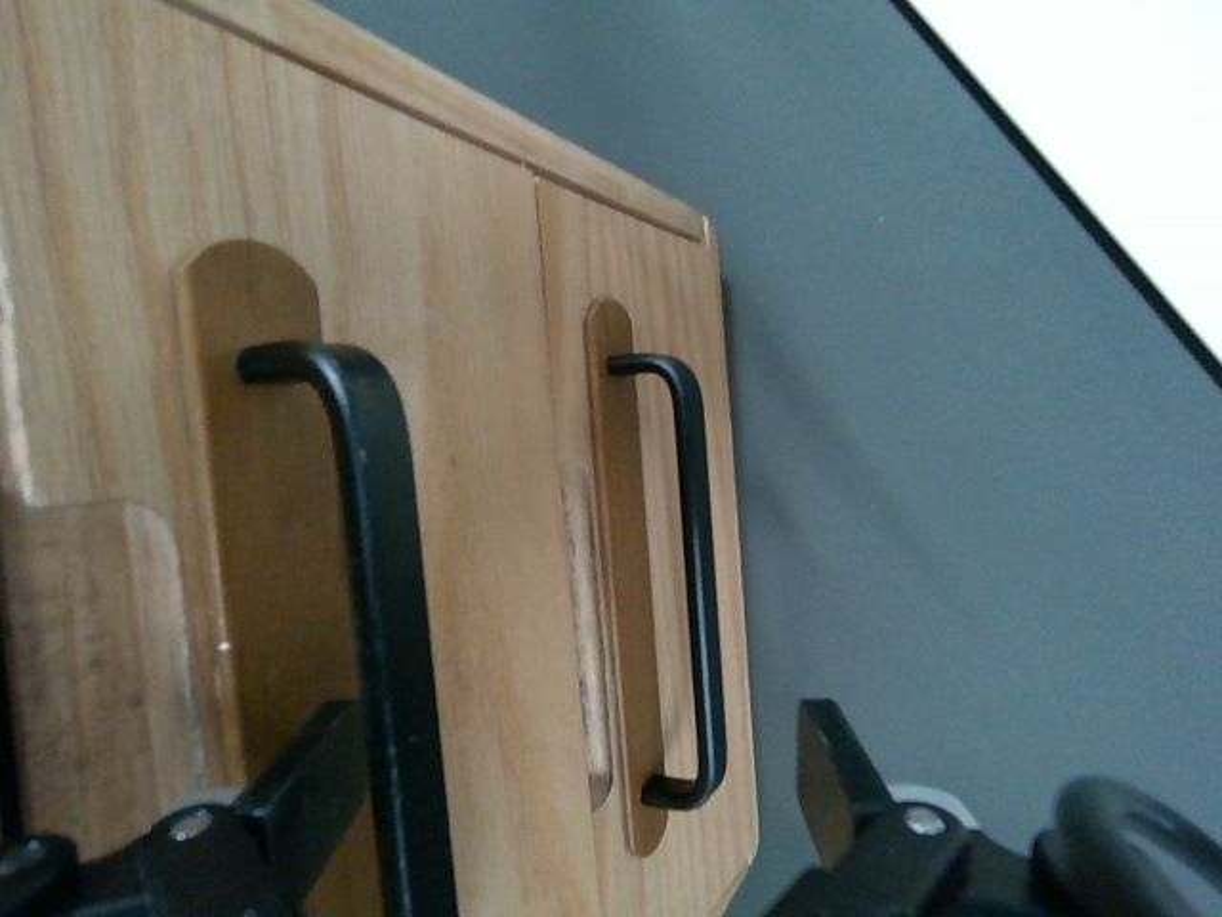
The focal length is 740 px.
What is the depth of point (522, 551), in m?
0.221
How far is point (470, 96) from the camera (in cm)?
21.3
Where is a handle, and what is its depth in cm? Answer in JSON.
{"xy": [358, 392], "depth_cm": 13.0}
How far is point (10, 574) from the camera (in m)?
0.110
